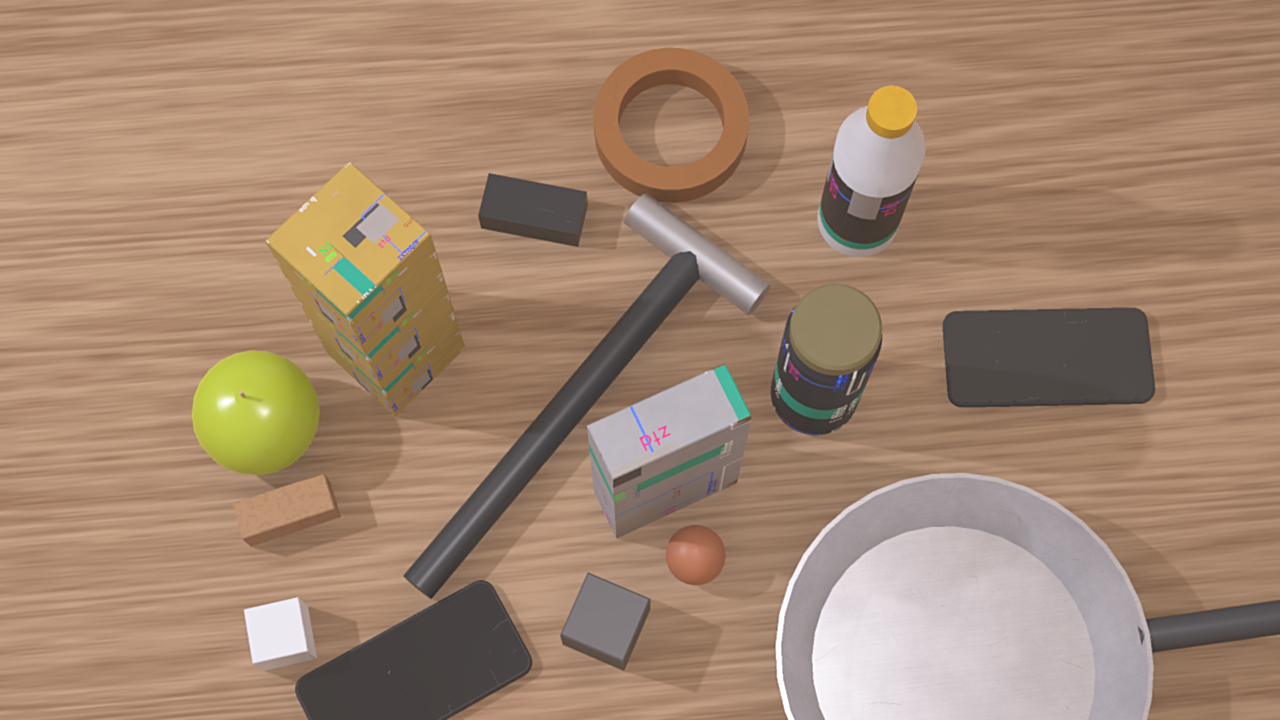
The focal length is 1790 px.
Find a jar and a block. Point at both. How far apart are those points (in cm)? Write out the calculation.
Jar: pixel (825, 358), depth ~ 108.5 cm
Block: pixel (605, 621), depth ~ 114.4 cm
Difference in the image plane ~ 21.6 cm
Depth difference = 114.4 - 108.5 = 5.9 cm
Straight-line distance = sqrt(difference in the image plane**2 + depth difference**2) = sqrt(21.6**2 + 5.9**2) = 22.4 cm
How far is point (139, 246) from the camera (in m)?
1.268
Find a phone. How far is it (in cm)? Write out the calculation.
Position in the image: (1048, 357)
Edges: (945, 359), (1151, 355)
Span in the image = sqrt((1151 - 945)**2 + (359 - 355)**2) = 206 px
Physical span ~ 14.3 cm
Distance = focal length * physical span / span in the image = 1790 * 14.3 / 206 = 124.3 cm
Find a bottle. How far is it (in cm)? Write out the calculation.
Position in the image: (872, 174)
Edges: (832, 157), (913, 184)
Span in the image = sqrt((913 - 832)**2 + (184 - 157)**2) = 85 px
Physical span ~ 5.5 cm
Distance = focal length * physical span / span in the image = 1790 * 5.5 / 85 = 115.8 cm
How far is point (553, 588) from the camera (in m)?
1.195
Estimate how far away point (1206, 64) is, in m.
1.311
